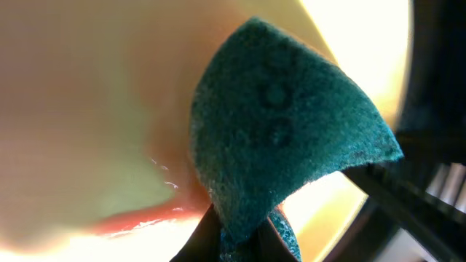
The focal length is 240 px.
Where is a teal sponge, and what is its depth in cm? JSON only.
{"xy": [283, 124], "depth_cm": 8.3}
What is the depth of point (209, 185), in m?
0.09
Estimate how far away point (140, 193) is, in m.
0.09
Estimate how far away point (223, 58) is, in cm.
8.6
